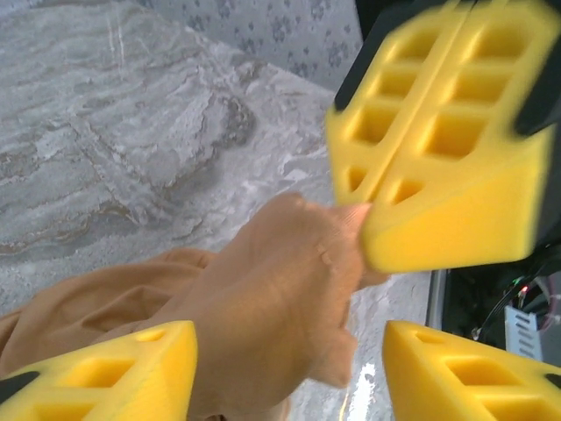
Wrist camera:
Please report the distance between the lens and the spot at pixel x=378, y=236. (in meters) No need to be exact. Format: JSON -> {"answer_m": 0.07}
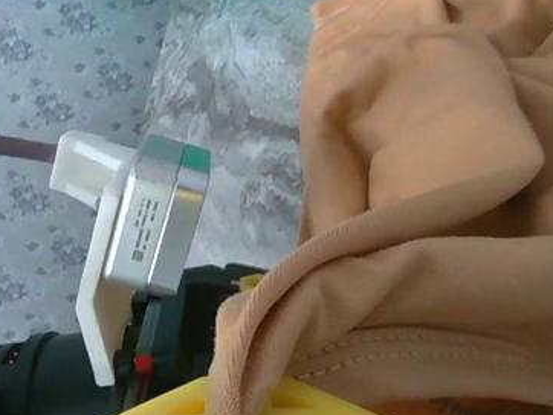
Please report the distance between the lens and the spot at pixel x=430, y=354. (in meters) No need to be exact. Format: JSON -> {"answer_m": 0.12}
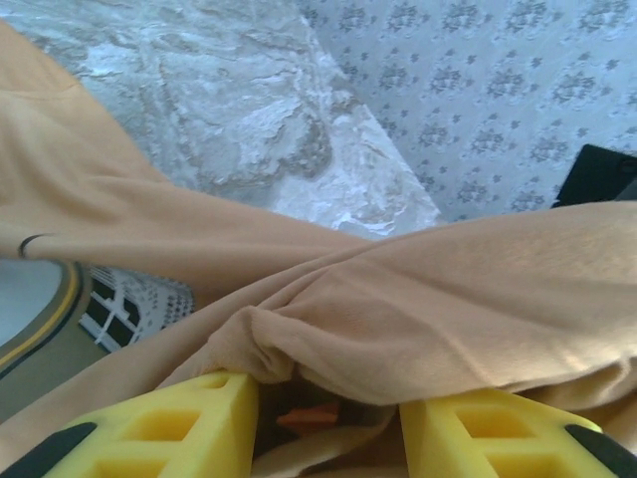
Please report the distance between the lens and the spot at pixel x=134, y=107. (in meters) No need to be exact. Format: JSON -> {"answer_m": 0.34}
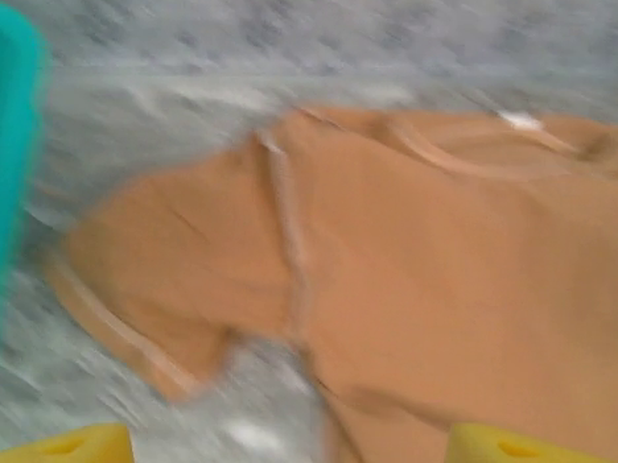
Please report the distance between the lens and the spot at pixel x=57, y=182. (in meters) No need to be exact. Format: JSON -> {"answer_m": 0.32}
